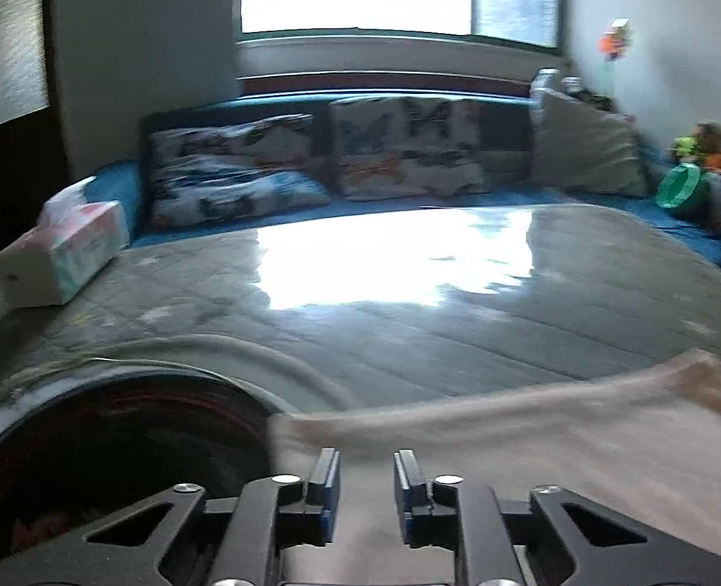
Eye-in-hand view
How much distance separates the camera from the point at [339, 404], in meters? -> About 0.227 meters.
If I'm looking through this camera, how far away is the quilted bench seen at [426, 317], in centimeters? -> About 29.8 centimeters.
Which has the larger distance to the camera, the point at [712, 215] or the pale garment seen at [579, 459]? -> The point at [712, 215].
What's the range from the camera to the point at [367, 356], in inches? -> About 10.4 inches.
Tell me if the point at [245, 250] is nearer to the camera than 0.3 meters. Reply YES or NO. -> NO.
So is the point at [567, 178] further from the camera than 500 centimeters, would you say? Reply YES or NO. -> NO.
